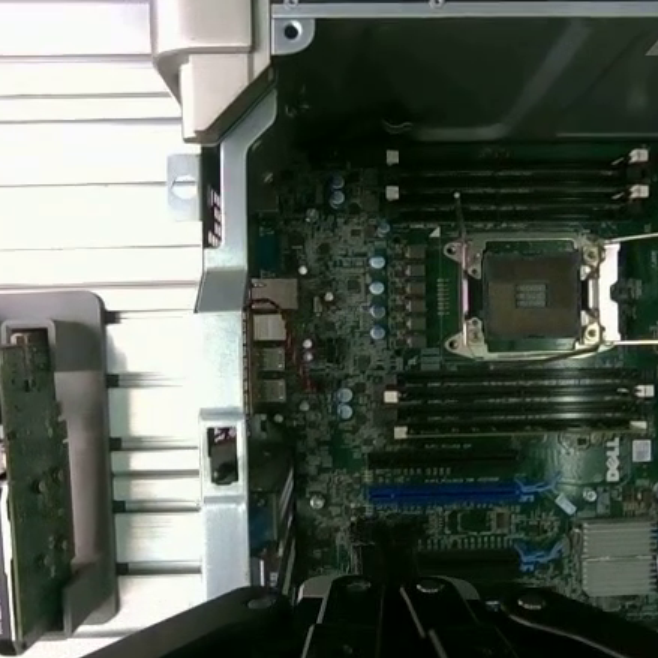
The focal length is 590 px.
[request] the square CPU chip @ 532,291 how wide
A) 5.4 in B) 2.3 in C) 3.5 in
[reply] B
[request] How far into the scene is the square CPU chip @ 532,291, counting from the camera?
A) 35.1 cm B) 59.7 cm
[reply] A
